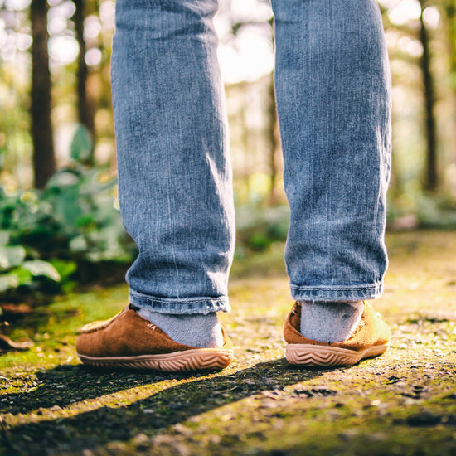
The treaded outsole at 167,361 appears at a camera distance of 38.5 inches.
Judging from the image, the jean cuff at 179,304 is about 5.6 inches long.
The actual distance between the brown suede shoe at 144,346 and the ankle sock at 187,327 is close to 2.7 inches.
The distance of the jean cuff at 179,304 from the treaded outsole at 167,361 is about 3.3 inches.
